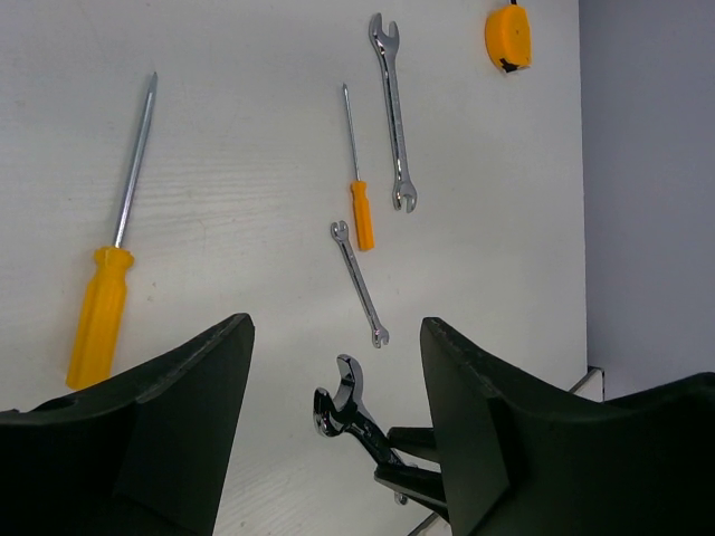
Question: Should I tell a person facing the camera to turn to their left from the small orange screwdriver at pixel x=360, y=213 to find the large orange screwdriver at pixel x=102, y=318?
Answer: no

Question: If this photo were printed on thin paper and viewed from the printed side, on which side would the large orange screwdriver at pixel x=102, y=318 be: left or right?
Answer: left

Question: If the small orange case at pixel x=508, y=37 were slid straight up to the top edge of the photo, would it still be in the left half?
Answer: no

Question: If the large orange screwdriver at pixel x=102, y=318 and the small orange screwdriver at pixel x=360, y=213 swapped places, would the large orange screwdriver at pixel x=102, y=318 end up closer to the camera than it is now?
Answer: no

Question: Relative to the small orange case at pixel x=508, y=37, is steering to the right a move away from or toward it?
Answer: toward

